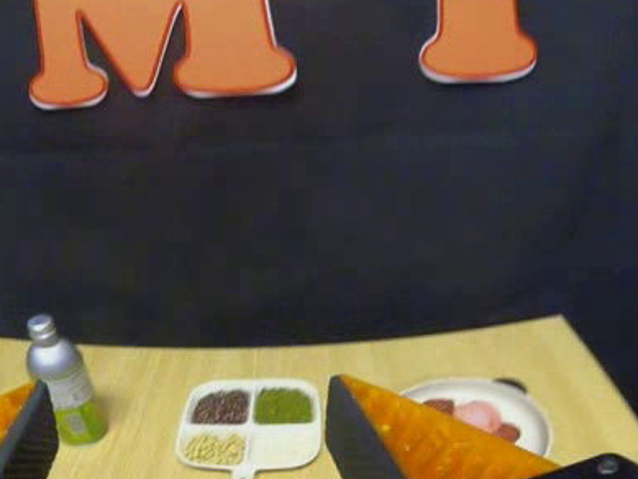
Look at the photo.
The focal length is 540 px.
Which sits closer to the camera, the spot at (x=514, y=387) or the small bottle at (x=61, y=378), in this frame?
the small bottle at (x=61, y=378)
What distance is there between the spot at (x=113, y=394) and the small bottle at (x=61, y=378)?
approximately 15.4 centimeters
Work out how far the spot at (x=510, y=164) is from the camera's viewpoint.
approximately 65.9 centimeters
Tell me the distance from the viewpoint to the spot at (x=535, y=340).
approximately 70.9 centimeters
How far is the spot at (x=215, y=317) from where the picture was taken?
approximately 79.9 centimeters
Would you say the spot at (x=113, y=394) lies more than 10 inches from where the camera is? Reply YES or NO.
YES
